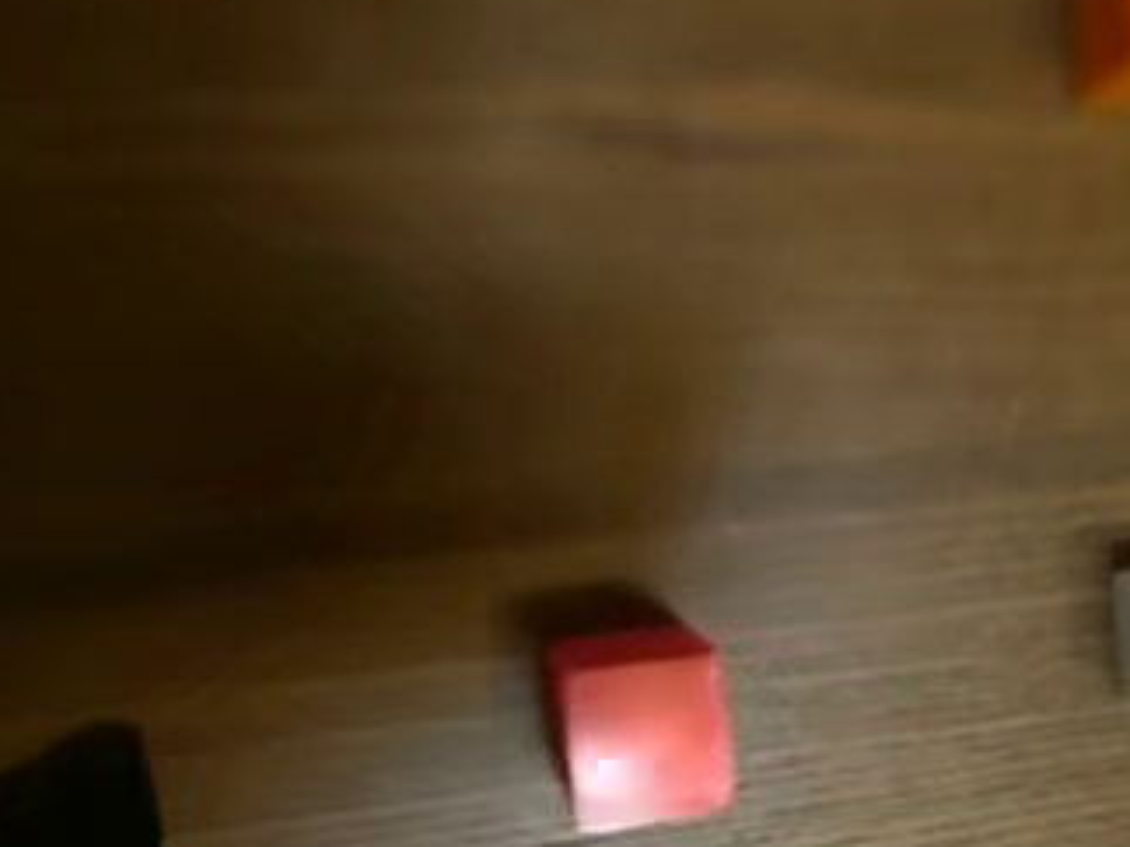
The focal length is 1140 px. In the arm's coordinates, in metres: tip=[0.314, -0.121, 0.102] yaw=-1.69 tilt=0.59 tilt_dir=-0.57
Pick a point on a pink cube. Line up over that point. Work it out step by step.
Pink cube: at (638, 722)
Spot straight below the gripper: (555, 613)
Gap right in the image ~ 0.012 m
Gap up in the image ~ -0.014 m
Image right, in the arm's axes = (cos(yaw), sin(yaw)) = (cos(-1.69), sin(-1.69)) = (-0.119, -0.993)
Image up, in the arm's axes = (-sin(yaw), cos(yaw)) = (0.993, -0.119)
Move = gap right * image right + gap up * image up = 0.012 * (-0.119, -0.993) + (-0.014) * (0.993, -0.119) = (-0.015, -0.010) m
Target = tip + move = (0.314, -0.121) + (-0.015, -0.010) = (0.299, -0.131) m
Length of the move = sqrt((-0.015)**2 + (-0.010)**2) = 0.018 m
Lined up before the move (within 0.02 m)? 0.018 < 0.02, so yes
